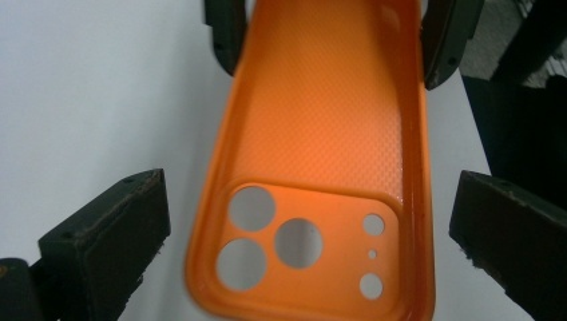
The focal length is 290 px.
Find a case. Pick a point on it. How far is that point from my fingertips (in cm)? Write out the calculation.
Where the fingertips would meet: at (308, 179), depth ≈ 11.4 cm
Case: at (321, 113), depth ≈ 12.1 cm
Forward = object depth − fingertip depth = 12.1 − 11.4 = 0.7 cm
Right of the fingertips ≈ 0.6 cm
Down from the fingertips ≈ -2.7 cm
Total distance = √(forward² + right² + down²) = √(0.7² + 0.6² + (-2.7)²) = 2.9 cm
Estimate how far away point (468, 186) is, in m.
0.081
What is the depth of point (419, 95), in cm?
11.4
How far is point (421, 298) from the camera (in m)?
0.088
